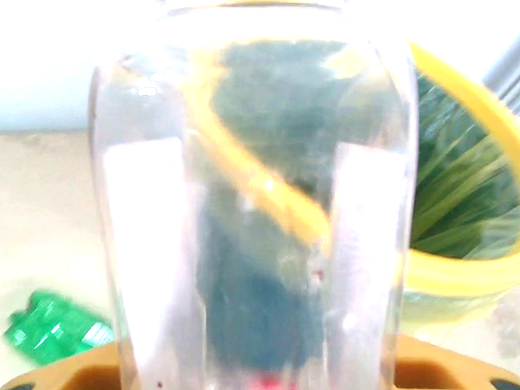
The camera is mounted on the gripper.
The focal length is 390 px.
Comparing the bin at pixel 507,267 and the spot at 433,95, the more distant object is the spot at 433,95.
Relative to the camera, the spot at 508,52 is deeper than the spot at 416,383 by seventy-one centimetres.
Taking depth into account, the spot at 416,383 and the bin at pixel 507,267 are seventeen centimetres apart.
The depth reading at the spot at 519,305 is sixty-two centimetres.
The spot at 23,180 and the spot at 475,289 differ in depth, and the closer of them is the spot at 475,289.
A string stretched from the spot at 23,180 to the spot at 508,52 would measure eighty-nine centimetres.
